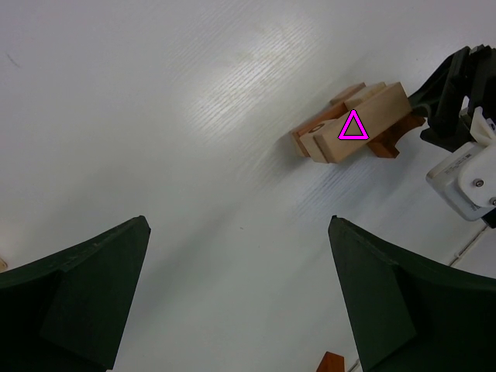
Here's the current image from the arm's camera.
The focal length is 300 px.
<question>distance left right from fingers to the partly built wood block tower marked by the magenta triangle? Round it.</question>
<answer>0.10 m right.</answer>
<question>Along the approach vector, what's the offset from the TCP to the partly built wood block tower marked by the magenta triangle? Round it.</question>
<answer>0.13 m.</answer>
